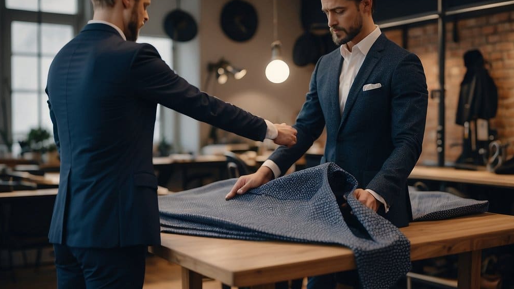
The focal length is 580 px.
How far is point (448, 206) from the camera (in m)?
2.19
